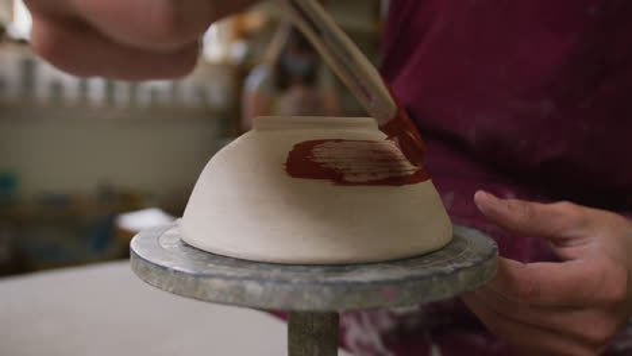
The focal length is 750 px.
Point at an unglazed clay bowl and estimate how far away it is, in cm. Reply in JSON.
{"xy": [313, 196], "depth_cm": 42.8}
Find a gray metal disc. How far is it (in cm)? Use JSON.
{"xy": [312, 281], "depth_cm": 37.6}
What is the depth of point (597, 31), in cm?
59.5
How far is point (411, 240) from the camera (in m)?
0.430
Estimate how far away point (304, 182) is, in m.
0.431
